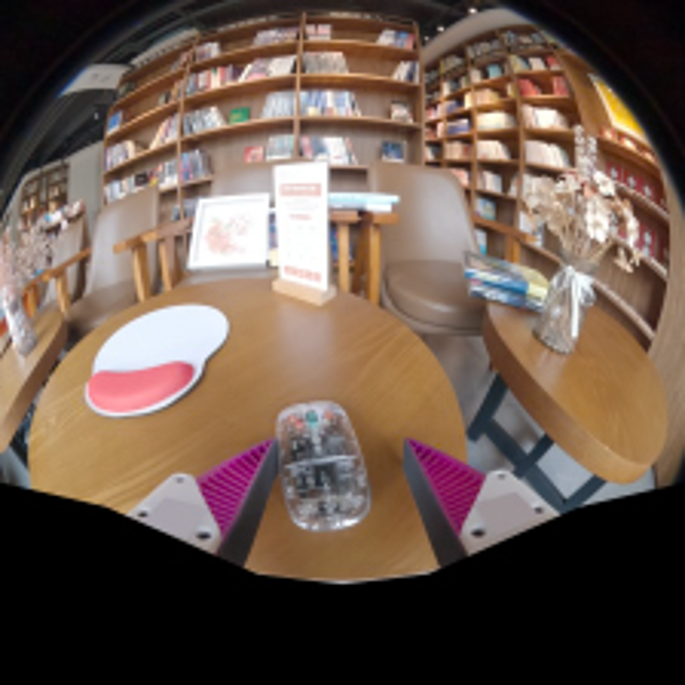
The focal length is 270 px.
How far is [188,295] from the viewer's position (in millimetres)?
451

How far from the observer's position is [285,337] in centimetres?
34.0

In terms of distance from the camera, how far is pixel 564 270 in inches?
11.03

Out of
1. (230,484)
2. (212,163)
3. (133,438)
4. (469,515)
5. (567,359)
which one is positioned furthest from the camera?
(212,163)

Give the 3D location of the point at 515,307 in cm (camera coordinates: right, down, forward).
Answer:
(34.5, -6.8, 45.3)

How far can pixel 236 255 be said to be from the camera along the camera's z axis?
86.7cm

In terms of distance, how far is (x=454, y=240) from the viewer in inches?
39.46

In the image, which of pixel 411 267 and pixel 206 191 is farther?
pixel 206 191

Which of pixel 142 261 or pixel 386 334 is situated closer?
pixel 386 334

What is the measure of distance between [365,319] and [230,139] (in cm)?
215.1

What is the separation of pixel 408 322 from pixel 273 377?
52.7cm

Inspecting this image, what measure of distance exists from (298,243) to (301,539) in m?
0.390

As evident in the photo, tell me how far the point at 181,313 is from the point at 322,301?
0.786 feet

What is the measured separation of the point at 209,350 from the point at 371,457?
9.19 inches

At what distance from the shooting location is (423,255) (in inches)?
39.47

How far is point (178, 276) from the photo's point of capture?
848 mm

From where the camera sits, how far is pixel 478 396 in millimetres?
989

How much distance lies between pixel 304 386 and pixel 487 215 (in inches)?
120.61

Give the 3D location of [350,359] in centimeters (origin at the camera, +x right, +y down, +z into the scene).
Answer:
(0.8, 2.0, 30.7)

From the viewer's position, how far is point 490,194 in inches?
87.48

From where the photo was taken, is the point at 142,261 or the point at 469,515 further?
the point at 142,261

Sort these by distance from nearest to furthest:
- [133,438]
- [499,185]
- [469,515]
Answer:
[469,515], [133,438], [499,185]

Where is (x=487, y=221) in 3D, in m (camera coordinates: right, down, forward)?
(0.660, -0.546, 1.000)
